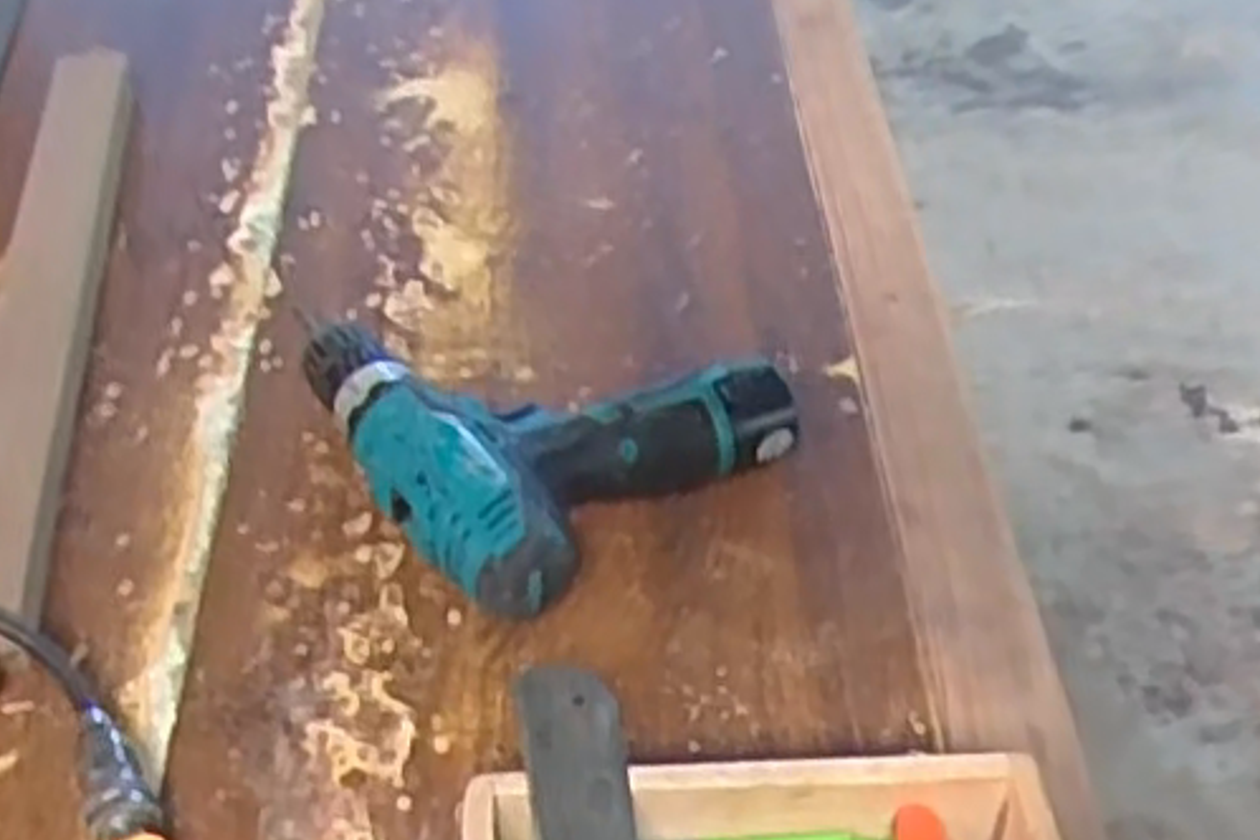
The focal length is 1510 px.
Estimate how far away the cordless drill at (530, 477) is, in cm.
71.7
